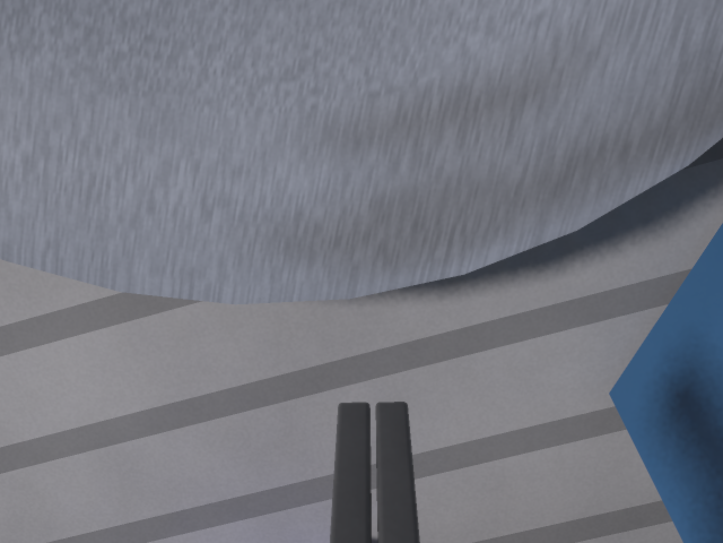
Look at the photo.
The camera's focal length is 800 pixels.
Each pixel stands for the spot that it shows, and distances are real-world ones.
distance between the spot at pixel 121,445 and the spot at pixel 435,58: 10.3 centimetres
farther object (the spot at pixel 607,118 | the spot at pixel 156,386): The spot at pixel 156,386
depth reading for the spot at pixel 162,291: 13.9 centimetres
